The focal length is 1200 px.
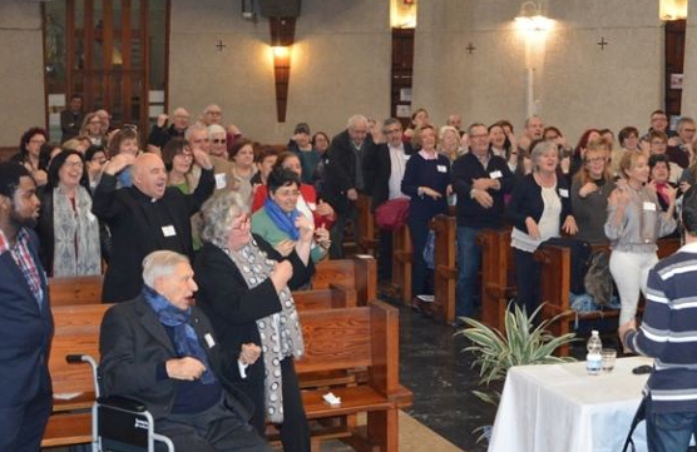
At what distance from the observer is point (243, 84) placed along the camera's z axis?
17532 millimetres

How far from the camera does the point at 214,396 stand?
4803mm

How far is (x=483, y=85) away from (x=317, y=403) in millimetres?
10481

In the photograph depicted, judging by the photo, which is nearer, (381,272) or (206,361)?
(206,361)

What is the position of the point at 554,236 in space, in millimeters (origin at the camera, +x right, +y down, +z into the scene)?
(1381, 68, 7944)

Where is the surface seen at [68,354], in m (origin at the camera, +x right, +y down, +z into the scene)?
(-1.21, 0.56, 5.35)

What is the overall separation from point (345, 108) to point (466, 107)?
202cm

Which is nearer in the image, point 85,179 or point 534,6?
point 85,179

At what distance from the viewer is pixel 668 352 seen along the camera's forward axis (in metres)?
4.10

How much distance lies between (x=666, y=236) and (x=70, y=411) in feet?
15.0

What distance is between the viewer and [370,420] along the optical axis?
5.95 meters

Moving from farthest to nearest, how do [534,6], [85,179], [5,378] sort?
[534,6] → [85,179] → [5,378]

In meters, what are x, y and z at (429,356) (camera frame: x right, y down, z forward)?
(0.55, 0.88, 8.11)

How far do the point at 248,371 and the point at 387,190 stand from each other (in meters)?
5.61

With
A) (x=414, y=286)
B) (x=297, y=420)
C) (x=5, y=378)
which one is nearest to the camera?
(x=5, y=378)

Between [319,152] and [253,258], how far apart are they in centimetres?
769

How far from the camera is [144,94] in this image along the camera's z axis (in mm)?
17443

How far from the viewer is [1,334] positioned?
4.24 meters

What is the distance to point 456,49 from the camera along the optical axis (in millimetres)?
16075

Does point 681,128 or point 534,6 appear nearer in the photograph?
point 681,128

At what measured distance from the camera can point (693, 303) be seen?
159 inches

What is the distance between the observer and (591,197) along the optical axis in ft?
25.1

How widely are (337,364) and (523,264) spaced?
2523mm
